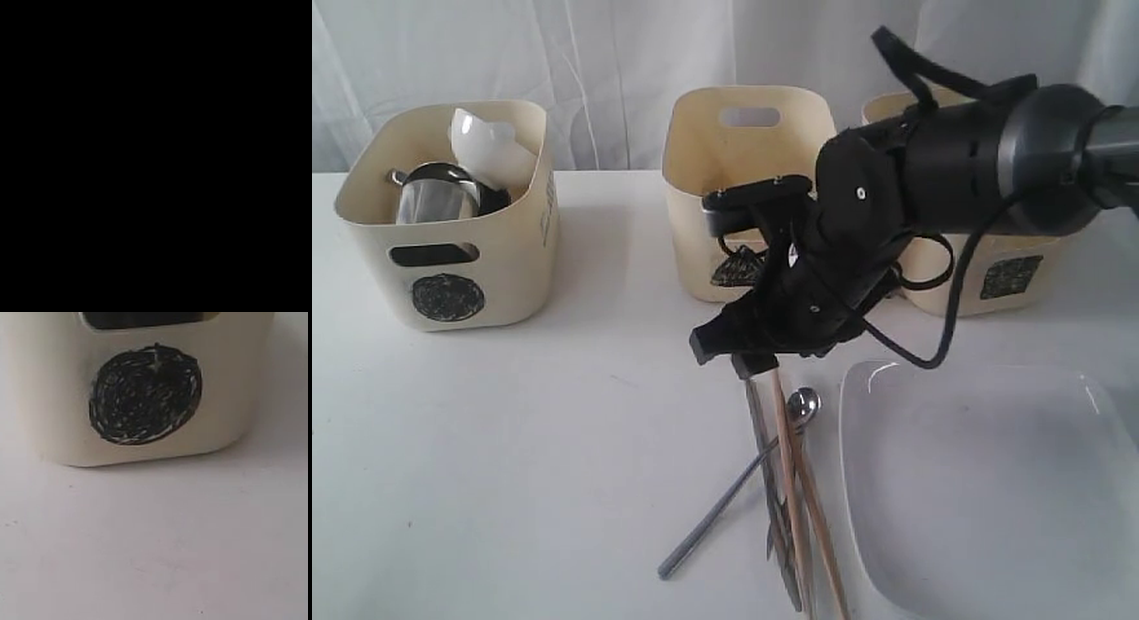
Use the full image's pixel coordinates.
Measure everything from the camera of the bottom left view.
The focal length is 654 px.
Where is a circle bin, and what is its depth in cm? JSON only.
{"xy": [240, 365], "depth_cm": 37.7}
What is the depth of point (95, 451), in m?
0.399
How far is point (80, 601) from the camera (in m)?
0.326
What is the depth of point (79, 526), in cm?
37.3
